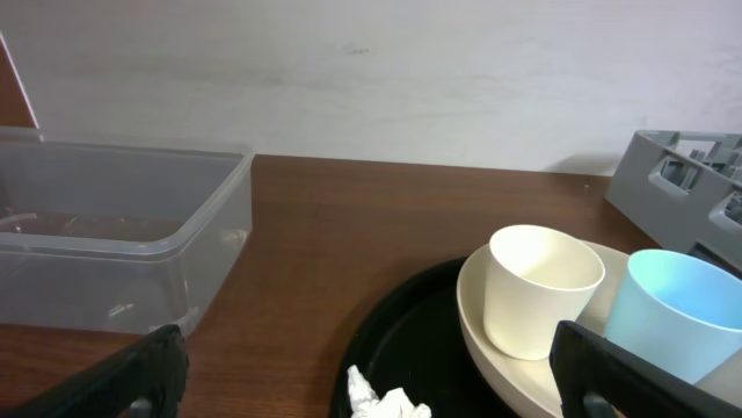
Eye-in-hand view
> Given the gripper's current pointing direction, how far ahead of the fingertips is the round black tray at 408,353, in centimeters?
Approximately 14.2 centimeters
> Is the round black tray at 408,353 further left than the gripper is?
No
